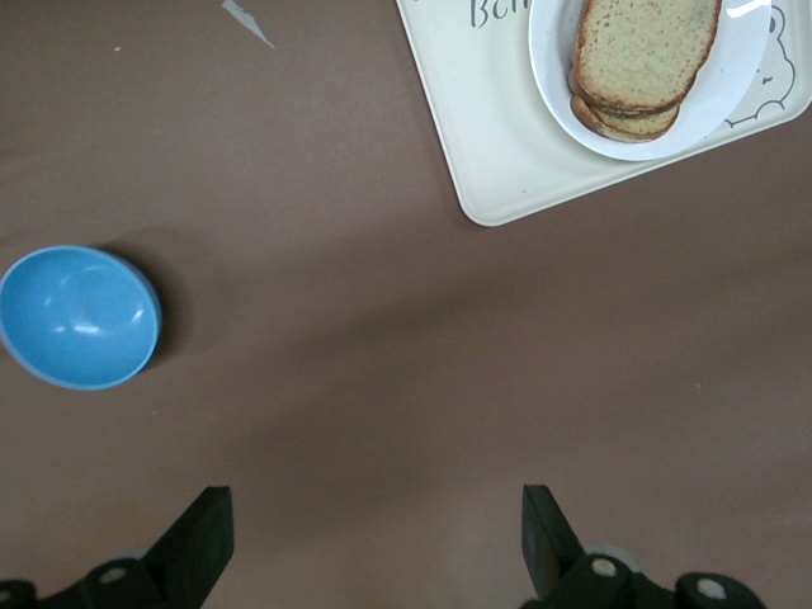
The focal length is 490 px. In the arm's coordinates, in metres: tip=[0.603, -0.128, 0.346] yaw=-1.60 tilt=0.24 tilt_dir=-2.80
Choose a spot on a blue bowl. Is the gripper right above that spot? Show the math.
Blue bowl: at (80, 311)
Spot straight below the gripper: (368, 266)
Gap right in the image ≈ -0.280 m
Gap up in the image ≈ -0.029 m
Image right, in the arm's axes = (cos(yaw), sin(yaw)) = (cos(-1.60), sin(-1.60)) = (-0.029, -1.000)
Image up, in the arm's axes = (-sin(yaw), cos(yaw)) = (1.000, -0.029)
Move = gap right × image right + gap up × image up = -0.280 × (-0.029, -1.000) + (-0.029) × (1.000, -0.029) = (-0.021, 0.281) m
Target = tip + move = (0.603, -0.128) + (-0.021, 0.281) = (0.582, 0.153) m
Distance to move = √((-0.021)² + 0.281²) = 0.282 m
Lined up (within 0.02 m)? 0.282 ≥ 0.02, so no
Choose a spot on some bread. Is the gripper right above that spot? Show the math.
Bread: at (641, 51)
Spot straight below the gripper: (368, 266)
Gap right in the image ≈ 0.239 m
Gap up in the image ≈ 0.187 m
Image right, in the arm's axes = (cos(yaw), sin(yaw)) = (cos(-1.60), sin(-1.60)) = (-0.029, -1.000)
Image up, in the arm's axes = (-sin(yaw), cos(yaw)) = (1.000, -0.029)
Move = gap right × image right + gap up × image up = 0.239 × (-0.029, -1.000) + 0.187 × (1.000, -0.029) = (0.180, -0.244) m
Target = tip + move = (0.603, -0.128) + (0.180, -0.244) = (0.783, -0.372) m
Distance to move = √(0.180² + (-0.244)²) = 0.303 m
Lined up (within 0.02 m)? 0.303 ≥ 0.02, so no
